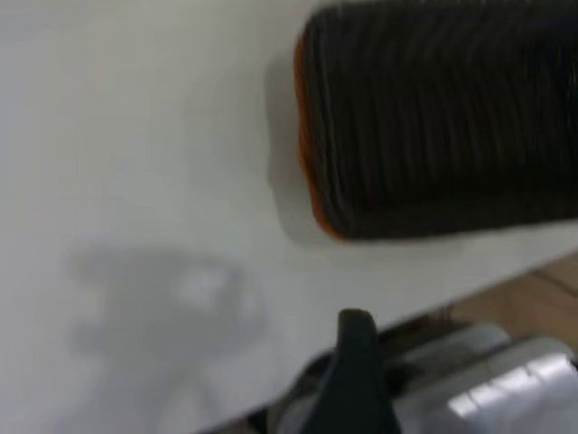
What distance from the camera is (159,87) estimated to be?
524 millimetres

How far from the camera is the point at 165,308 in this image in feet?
1.68

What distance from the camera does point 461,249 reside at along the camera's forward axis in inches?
22.92

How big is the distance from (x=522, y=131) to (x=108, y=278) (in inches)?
16.40

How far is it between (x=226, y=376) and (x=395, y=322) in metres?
0.18

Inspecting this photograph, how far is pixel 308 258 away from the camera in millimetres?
544

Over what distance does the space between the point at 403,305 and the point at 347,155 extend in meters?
0.17

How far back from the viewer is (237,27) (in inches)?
21.43

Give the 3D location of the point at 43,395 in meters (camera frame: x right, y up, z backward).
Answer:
(-0.218, -0.149, -0.485)

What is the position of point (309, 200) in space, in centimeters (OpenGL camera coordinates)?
(1.4, 2.3, -54.7)

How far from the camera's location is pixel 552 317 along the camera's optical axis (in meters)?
1.66

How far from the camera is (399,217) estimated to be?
450 millimetres

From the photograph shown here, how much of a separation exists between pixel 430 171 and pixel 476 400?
0.53m

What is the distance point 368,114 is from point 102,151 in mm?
245

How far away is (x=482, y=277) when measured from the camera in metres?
0.59

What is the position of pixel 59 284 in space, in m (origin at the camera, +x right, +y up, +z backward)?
(-0.208, -0.054, -0.493)

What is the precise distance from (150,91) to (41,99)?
3.73 inches

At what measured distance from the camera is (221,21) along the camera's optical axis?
0.54 metres
